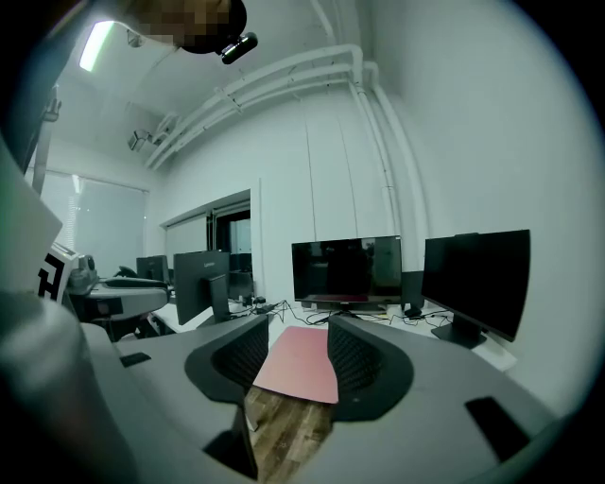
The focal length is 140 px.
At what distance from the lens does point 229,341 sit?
6.4 centimetres

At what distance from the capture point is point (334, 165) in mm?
1014

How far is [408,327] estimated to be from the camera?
1.821ft

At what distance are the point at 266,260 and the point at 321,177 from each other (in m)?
0.818

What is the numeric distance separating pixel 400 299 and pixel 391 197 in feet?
2.096

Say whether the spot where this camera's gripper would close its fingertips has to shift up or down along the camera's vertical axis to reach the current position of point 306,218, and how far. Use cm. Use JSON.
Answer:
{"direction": "up", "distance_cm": 25.1}

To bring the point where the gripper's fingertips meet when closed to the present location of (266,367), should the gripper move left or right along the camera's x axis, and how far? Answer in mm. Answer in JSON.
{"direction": "left", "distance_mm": 125}

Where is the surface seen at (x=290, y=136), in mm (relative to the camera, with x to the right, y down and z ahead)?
(-100, -995, 1129)

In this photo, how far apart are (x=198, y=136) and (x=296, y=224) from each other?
7.480 ft

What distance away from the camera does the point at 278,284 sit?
115.4 centimetres

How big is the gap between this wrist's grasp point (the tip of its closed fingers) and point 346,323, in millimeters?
42

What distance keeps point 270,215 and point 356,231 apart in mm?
703

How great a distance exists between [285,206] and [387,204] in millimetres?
760

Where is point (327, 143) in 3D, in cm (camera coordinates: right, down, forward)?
(21.5, -84.0, 102.7)

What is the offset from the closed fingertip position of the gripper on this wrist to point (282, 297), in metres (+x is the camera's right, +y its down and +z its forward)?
(-0.154, 0.386, 1.035)

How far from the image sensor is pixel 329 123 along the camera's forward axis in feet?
3.345

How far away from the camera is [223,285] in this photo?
78.8cm

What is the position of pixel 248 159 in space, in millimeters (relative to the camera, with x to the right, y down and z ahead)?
(-541, -866, 1272)

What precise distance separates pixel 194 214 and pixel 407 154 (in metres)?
2.431

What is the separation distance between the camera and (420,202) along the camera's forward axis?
765mm

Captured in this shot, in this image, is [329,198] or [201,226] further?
[201,226]

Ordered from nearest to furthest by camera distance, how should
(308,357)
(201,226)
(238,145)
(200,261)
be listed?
(308,357) → (200,261) → (238,145) → (201,226)

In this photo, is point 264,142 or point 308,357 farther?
point 264,142

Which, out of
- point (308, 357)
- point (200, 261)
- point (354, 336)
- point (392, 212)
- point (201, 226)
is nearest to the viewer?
point (354, 336)

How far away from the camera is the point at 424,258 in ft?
2.153

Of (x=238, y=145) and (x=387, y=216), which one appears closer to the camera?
(x=387, y=216)

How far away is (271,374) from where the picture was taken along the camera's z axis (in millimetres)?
390
